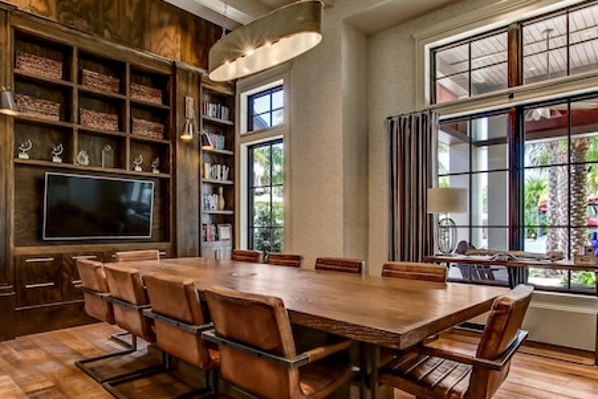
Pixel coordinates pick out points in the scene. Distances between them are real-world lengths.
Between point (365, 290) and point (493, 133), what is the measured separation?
2.97 metres

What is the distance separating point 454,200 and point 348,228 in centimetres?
135

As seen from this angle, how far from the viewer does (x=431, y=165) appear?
175 inches

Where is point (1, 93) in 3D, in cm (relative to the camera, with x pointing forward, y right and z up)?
(369, -280, 100)

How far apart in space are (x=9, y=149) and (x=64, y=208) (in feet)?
2.53

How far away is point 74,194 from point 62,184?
0.15 metres

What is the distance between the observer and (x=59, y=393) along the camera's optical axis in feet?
8.42

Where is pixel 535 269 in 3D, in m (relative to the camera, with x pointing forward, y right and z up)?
(4.10, 2.35, -0.71)

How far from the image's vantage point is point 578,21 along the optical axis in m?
3.91

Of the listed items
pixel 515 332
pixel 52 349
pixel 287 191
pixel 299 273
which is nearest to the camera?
pixel 515 332

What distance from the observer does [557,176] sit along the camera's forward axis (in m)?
3.93

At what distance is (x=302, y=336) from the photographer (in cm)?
215

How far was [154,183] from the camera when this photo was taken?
16.7 ft

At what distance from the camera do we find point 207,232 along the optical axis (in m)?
5.75

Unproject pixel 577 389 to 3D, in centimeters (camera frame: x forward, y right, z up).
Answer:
(278, 190, -130)

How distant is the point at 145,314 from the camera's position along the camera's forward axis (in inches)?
89.6

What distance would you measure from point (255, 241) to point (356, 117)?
2.47 m

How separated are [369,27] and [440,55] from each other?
947 mm

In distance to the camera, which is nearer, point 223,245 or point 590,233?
point 590,233

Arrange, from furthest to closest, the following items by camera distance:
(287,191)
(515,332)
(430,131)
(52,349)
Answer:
(287,191), (430,131), (52,349), (515,332)

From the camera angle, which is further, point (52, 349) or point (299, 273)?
point (52, 349)

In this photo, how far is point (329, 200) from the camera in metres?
4.93

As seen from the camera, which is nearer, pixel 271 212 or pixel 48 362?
pixel 48 362
